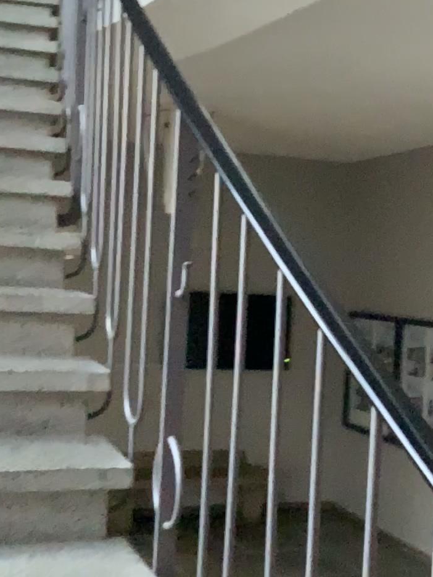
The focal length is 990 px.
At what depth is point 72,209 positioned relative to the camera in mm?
3374

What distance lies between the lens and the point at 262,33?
14.9 feet

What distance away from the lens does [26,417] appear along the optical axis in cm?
230

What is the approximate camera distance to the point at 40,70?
4246 millimetres

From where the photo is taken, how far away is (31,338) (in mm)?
2522

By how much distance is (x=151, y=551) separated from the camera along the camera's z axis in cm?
199

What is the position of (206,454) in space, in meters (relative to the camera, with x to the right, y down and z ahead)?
(-0.02, 0.29, 1.71)

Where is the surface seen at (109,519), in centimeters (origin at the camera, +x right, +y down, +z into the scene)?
(-23, 50, 214)

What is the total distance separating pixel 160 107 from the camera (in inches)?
88.3

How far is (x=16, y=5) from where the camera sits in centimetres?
483

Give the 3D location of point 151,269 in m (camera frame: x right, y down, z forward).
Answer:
(-0.14, -0.04, 2.19)

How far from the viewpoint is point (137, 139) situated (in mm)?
2266
